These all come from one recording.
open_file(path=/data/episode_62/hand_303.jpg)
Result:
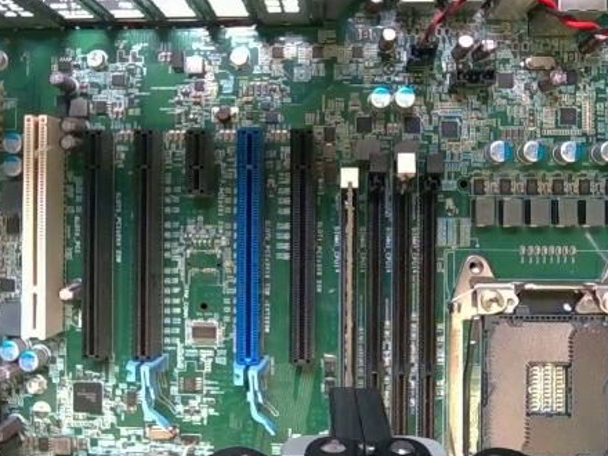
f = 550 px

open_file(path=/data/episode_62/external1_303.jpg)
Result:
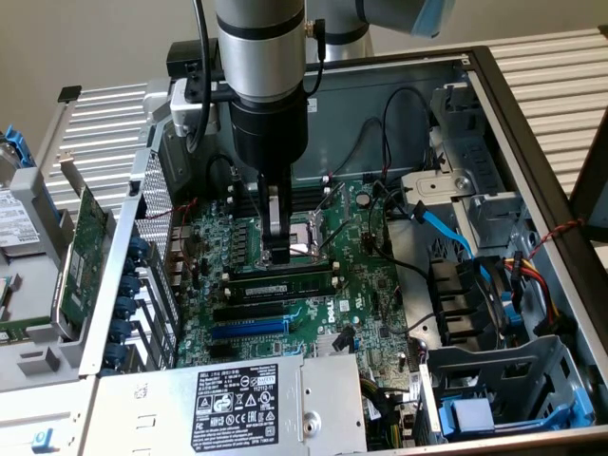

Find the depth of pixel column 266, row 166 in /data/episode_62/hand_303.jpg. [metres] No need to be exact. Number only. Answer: 0.22
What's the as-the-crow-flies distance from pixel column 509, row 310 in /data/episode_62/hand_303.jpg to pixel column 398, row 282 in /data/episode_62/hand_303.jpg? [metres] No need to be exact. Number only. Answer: 0.04
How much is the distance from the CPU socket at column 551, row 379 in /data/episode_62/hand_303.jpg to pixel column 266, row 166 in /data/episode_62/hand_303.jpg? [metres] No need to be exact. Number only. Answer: 0.14
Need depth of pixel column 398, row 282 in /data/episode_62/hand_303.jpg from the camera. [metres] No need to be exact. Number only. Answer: 0.21
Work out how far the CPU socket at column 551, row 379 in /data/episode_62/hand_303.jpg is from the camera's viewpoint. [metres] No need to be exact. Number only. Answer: 0.21
